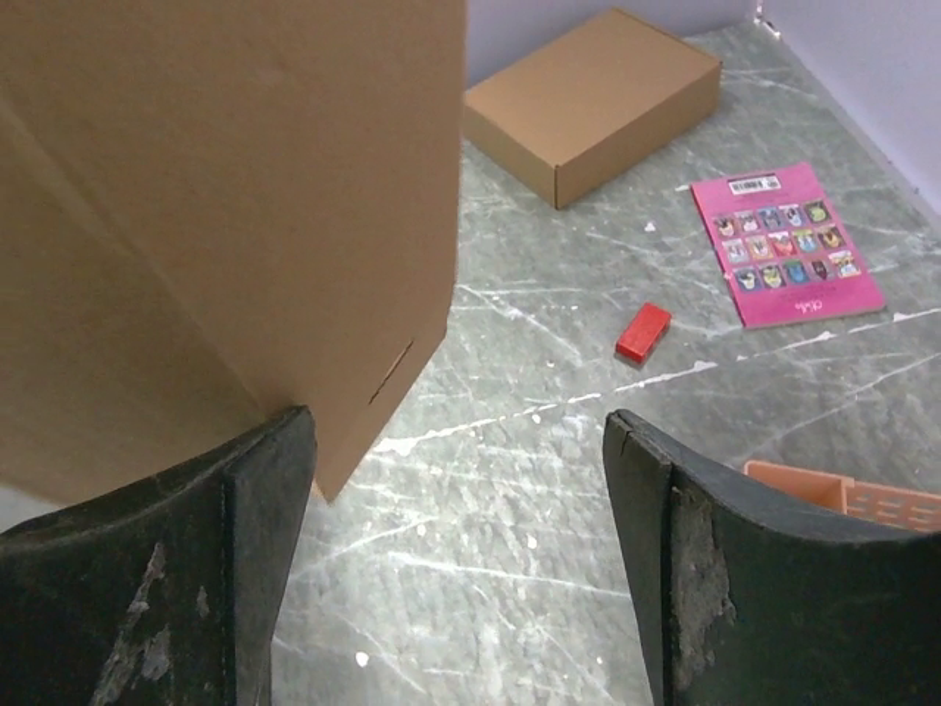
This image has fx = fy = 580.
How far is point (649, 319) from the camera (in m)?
0.557
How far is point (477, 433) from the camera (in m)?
0.532
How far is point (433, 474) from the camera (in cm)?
51.6
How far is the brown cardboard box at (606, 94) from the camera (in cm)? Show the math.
Physical size ≈ 27.4 cm
Opposite edges: (494, 161), (688, 46)
Apparent size = √((688 - 494)² + (161 - 46)²) = 226 px
Depth = focal length · physical size / apparent size = 580 · 27.4 / 226 = 70.3 cm
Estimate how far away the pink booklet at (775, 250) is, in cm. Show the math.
Physical size ≈ 13.7 cm
Opposite edges: (724, 271), (842, 225)
Apparent size = √((842 - 724)² + (271 - 225)²) = 127 px
Depth = focal length · physical size / apparent size = 580 · 13.7 / 127 = 62.6 cm
